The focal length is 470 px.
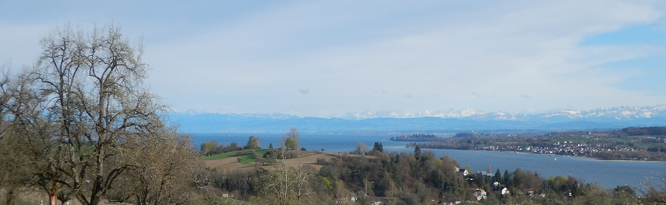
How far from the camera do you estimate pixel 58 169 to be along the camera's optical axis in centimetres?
1842

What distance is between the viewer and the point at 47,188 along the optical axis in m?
20.1

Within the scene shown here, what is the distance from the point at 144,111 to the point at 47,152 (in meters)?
4.33

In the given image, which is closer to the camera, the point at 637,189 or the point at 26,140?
the point at 26,140

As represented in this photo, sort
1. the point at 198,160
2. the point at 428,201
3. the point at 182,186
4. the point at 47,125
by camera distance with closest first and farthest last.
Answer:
the point at 47,125, the point at 182,186, the point at 198,160, the point at 428,201

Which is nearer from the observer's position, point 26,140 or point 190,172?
point 26,140

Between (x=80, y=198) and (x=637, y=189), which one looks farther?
(x=637, y=189)

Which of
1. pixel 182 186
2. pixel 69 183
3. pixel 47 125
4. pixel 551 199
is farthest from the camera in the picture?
pixel 551 199

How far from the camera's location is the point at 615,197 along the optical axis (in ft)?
139

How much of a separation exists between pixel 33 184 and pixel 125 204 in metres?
36.1

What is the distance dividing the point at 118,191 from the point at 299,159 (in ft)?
72.1

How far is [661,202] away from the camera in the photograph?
22.1 m

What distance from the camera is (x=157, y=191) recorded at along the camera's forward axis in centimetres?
2393

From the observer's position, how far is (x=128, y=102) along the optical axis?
62.7 feet

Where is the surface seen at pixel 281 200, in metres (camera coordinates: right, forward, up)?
(-3.34, 29.96, -6.33)

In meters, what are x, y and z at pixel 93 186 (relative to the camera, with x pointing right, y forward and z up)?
(-10.51, 19.96, -3.69)

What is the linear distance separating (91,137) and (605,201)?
109 feet

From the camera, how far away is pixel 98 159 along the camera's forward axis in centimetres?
1878

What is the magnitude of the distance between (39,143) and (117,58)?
477cm

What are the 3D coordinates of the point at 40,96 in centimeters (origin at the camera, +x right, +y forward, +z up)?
(-1188, 1849, 26)

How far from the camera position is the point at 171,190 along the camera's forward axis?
24337 mm

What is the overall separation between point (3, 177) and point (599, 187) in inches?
1570

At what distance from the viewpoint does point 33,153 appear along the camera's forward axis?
18.7m
